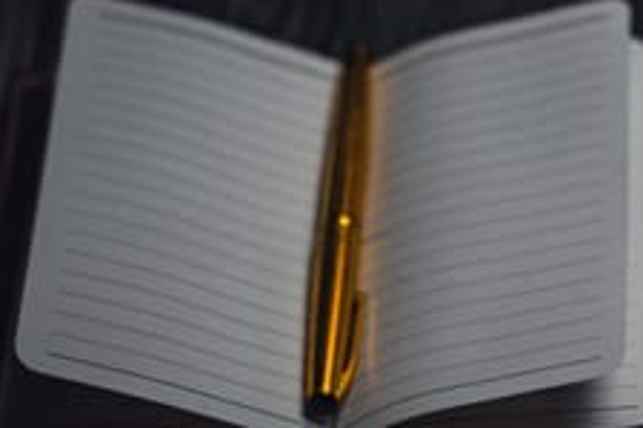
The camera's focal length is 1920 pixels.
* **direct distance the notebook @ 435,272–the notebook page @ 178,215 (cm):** 8
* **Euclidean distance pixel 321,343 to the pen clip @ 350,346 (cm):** 1
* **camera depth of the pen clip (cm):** 54
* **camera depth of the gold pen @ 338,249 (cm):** 55
